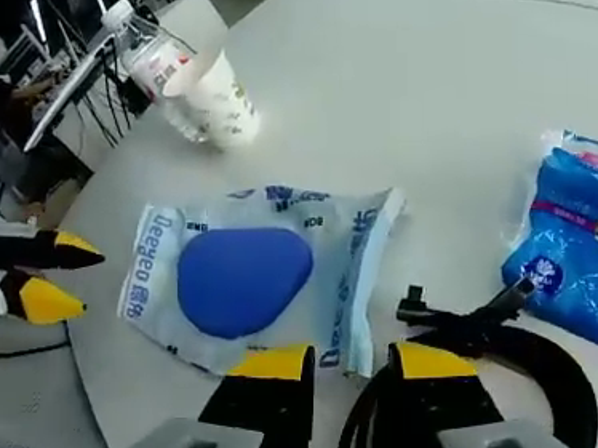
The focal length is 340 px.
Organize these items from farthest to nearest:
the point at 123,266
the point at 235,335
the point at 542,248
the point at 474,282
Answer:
1. the point at 123,266
2. the point at 235,335
3. the point at 474,282
4. the point at 542,248

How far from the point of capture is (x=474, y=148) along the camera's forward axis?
18.3 centimetres

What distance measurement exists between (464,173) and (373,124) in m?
0.085

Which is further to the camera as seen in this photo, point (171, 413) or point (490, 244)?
point (171, 413)

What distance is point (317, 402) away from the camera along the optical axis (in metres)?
0.154

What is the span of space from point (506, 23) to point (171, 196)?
14.31 inches

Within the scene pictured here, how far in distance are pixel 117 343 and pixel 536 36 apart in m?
0.448

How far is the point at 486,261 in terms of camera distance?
14.7cm

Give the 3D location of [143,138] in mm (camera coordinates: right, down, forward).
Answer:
(-241, -124, 467)

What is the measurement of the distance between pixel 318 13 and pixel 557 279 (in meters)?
0.452

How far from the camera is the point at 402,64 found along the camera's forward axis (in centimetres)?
26.0

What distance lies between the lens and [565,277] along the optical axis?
0.369 ft

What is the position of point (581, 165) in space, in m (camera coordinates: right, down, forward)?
(0.120, -0.023, 0.106)

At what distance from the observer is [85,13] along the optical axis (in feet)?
1.547

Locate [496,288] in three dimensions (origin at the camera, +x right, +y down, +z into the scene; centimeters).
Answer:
(9.1, 3.3, 13.8)

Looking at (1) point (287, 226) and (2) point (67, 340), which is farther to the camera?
(2) point (67, 340)

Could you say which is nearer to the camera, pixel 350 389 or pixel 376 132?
pixel 350 389

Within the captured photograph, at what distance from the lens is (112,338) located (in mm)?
261

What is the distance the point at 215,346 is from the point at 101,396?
5.92 inches

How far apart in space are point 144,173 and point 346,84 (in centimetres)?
26.7

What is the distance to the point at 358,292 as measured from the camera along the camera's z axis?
0.143 m

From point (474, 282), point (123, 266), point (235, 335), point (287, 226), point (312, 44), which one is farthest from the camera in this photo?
point (312, 44)

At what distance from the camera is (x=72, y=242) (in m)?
0.242
